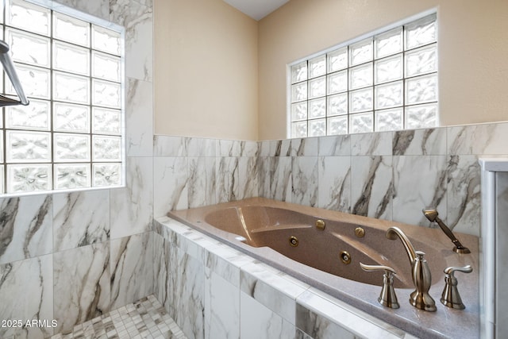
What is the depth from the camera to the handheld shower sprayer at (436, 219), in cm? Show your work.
Opposite edges: (427, 209), (464, 253)
True size across the view: about 31.0 cm
Size in pixels = sqrt((464 - 427)^2 + (253 - 209)^2) = 57 px
Focal length: about 220 px
Depth = focal length * true size / size in pixels = 220 * 31.0 / 57 = 119.6 cm
